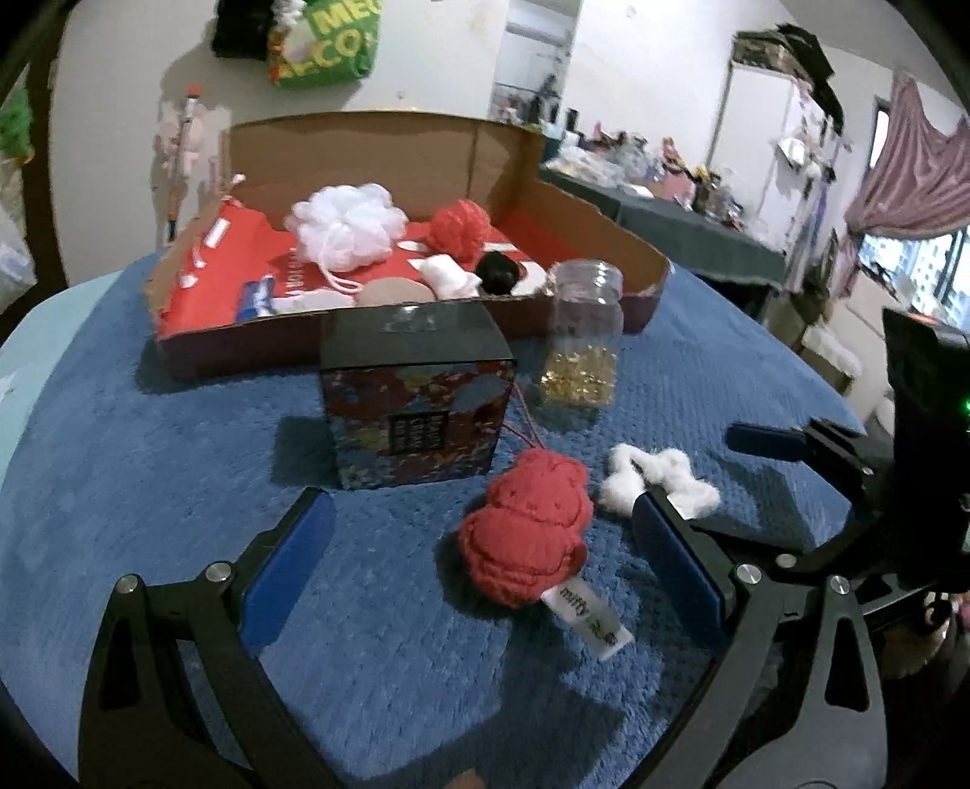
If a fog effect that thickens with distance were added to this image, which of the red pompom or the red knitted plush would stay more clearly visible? The red knitted plush.
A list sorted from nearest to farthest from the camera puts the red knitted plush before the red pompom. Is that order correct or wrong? Correct.
